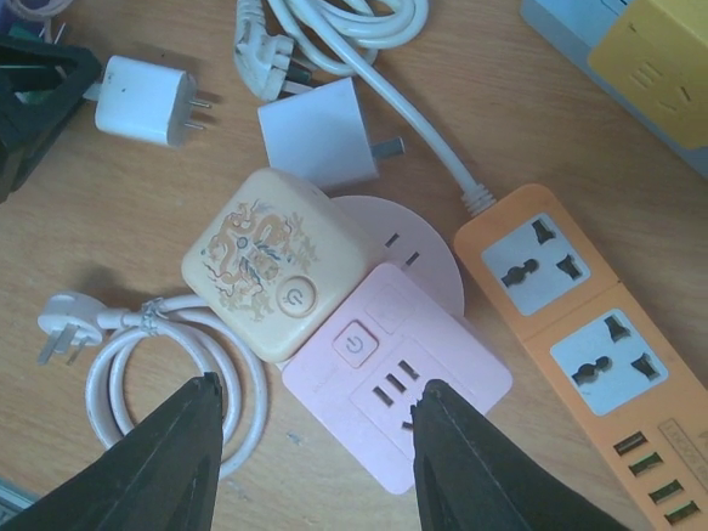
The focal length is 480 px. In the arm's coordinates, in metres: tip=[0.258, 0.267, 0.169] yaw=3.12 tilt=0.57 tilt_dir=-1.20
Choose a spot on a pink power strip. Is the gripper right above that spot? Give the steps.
Pink power strip: pixel (361, 373)
Spot straight below the gripper: (368, 349)
Gap right in the picture ≈ -0.002 m
Gap up in the picture ≈ -0.009 m
Picture right, in the arm's axes = (cos(yaw), sin(yaw)) = (cos(3.12), sin(3.12)) = (-1.000, 0.022)
Picture up, in the arm's axes = (-sin(yaw), cos(yaw)) = (-0.022, -1.000)
Move = gap right × picture right + gap up × picture up = -0.002 × (-1.000, 0.022) + (-0.009) × (-0.022, -1.000) = (0.002, 0.009) m
New position = tip + move = (0.258, 0.267) + (0.002, 0.009) = (0.260, 0.276) m
Length of the move = √(0.002² + 0.009²) = 0.009 m
Lined up (within 0.02 m)? 0.009 < 0.02, so yes
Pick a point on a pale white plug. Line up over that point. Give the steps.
Pale white plug: pixel (145, 99)
Spot straight below the gripper: (368, 349)
Gap right in the picture ≈ -0.127 m
Gap up in the picture ≈ 0.117 m
Picture right, in the arm's axes = (cos(yaw), sin(yaw)) = (cos(3.12), sin(3.12)) = (-1.000, 0.022)
Picture up, in the arm's axes = (-sin(yaw), cos(yaw)) = (-0.022, -1.000)
Move = gap right × picture right + gap up × picture up = -0.127 × (-1.000, 0.022) + 0.117 × (-0.022, -1.000) = (0.124, -0.120) m
New position = tip + move = (0.258, 0.267) + (0.124, -0.120) = (0.382, 0.147) m
Length of the move = √(0.124² + (-0.120)²) = 0.173 m
Lined up before the move (within 0.02 m)? 0.173 ≥ 0.02, so no
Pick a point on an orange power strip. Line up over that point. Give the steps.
Orange power strip: pixel (626, 384)
Spot straight below the gripper: (368, 349)
Gap right in the picture ≈ 0.098 m
Gap up in the picture ≈ -0.021 m
Picture right, in the arm's axes = (cos(yaw), sin(yaw)) = (cos(3.12), sin(3.12)) = (-1.000, 0.022)
Picture up, in the arm's axes = (-sin(yaw), cos(yaw)) = (-0.022, -1.000)
Move = gap right × picture right + gap up × picture up = 0.098 × (-1.000, 0.022) + (-0.021) × (-0.022, -1.000) = (-0.098, 0.023) m
New position = tip + move = (0.258, 0.267) + (-0.098, 0.023) = (0.160, 0.290) m
Length of the move = √((-0.098)² + 0.023²) = 0.101 m
Lined up before the move (within 0.02 m)? 0.101 ≥ 0.02, so no
